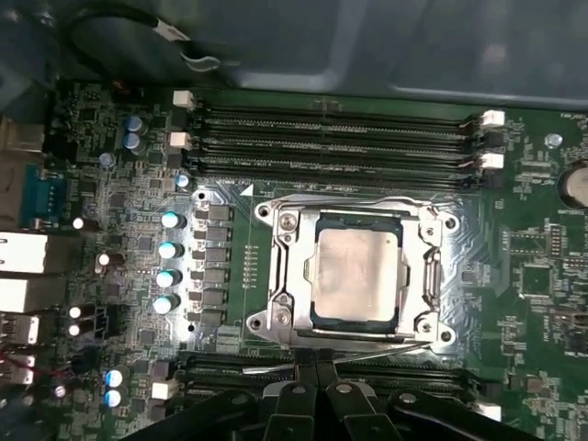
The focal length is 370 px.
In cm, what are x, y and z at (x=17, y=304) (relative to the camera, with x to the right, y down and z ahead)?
(-11.6, 3.4, 15.3)

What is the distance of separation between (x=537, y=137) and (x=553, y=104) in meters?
0.018

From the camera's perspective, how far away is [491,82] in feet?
0.554

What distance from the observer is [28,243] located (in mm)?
154

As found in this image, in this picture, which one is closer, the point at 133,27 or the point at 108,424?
the point at 133,27

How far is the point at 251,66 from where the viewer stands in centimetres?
17.7

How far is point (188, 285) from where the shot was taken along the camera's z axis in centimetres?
18.0

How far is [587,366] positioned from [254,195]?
7.34 inches

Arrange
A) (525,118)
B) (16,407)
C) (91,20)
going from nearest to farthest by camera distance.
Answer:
(91,20) → (16,407) → (525,118)

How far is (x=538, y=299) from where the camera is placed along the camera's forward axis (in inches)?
7.13

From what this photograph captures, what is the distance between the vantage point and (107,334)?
17.1 cm

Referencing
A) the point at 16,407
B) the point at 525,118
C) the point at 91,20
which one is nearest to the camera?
the point at 91,20

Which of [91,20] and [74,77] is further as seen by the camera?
[74,77]

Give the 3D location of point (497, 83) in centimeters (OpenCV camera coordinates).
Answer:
(9.7, -6.7, 17.0)

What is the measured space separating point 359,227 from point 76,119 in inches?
6.10

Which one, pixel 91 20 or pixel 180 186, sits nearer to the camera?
pixel 91 20

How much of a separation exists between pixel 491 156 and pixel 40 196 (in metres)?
0.214

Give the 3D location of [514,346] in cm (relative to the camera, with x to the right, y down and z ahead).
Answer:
(11.1, 6.1, 18.0)

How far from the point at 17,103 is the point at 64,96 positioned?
1.26 inches

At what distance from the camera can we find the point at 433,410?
0.102 meters

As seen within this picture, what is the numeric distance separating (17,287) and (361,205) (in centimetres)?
15.8

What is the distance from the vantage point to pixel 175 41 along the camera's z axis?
0.153 meters

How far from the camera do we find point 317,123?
0.184m
